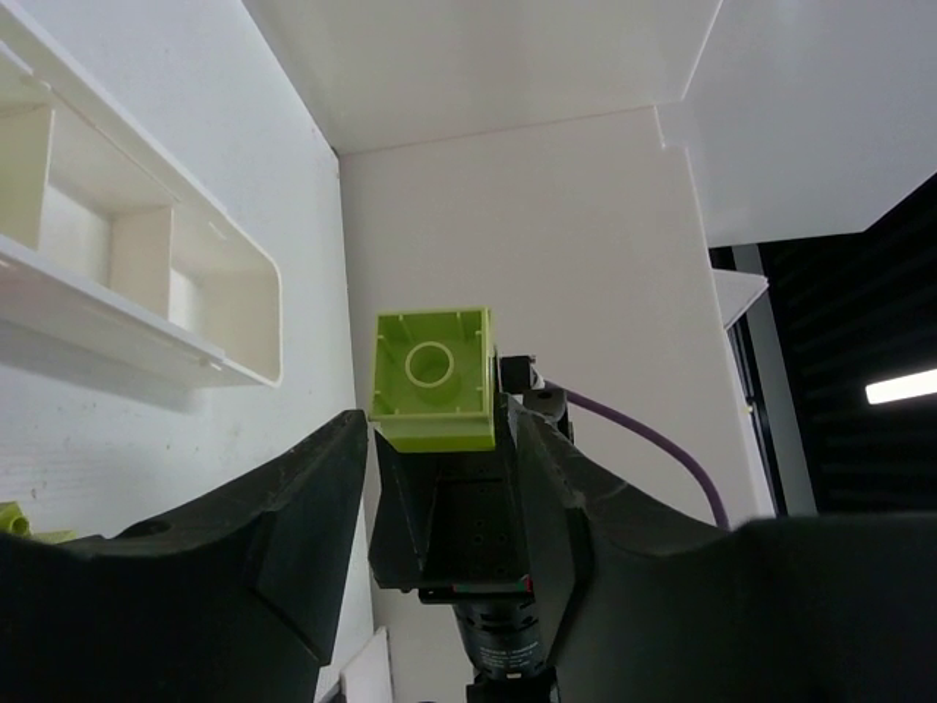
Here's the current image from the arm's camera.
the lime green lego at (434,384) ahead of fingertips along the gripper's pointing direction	1.2 centimeters
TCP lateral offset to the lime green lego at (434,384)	left 0.4 centimeters
